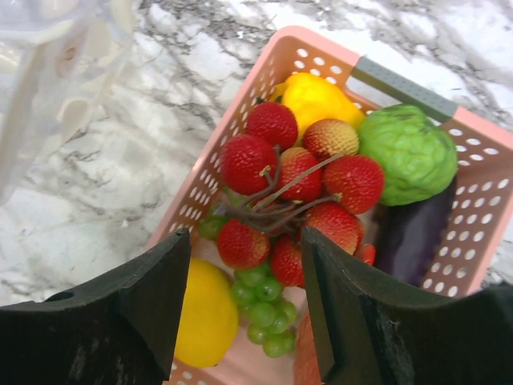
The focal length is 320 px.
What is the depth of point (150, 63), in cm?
31.9
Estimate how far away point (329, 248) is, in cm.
11.3
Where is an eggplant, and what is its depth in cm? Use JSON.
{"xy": [412, 228], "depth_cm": 25.1}
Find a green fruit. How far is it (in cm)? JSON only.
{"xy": [415, 154], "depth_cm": 20.1}
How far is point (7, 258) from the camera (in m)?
0.296
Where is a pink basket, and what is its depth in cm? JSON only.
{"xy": [483, 204], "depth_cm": 23.8}
